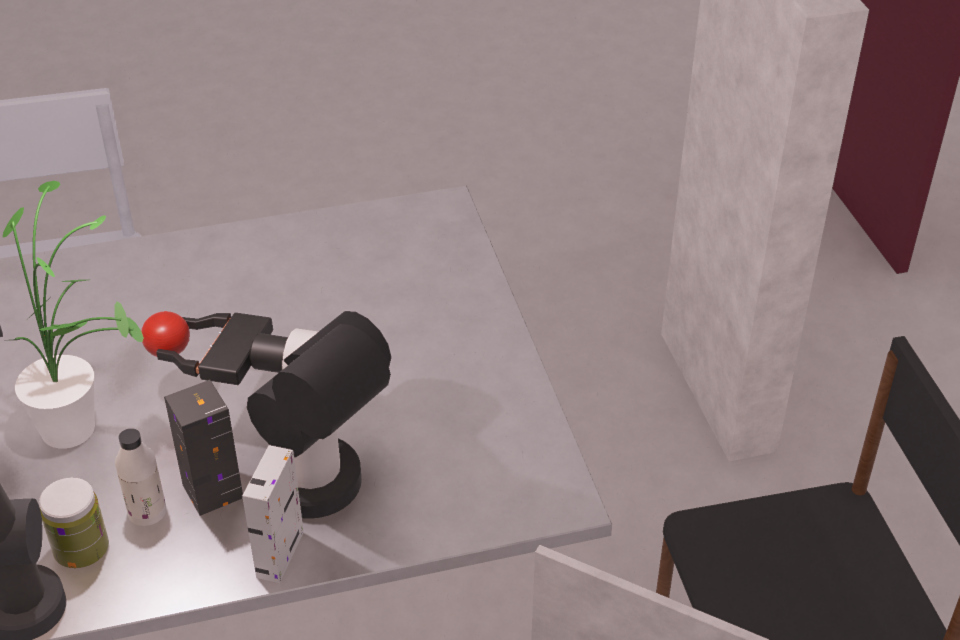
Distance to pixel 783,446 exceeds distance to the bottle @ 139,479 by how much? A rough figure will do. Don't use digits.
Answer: one hundred forty-seven centimetres
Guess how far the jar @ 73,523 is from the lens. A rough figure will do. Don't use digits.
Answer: one hundred ninety-three centimetres
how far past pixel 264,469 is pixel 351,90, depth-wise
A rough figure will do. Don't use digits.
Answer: two hundred seventy-five centimetres
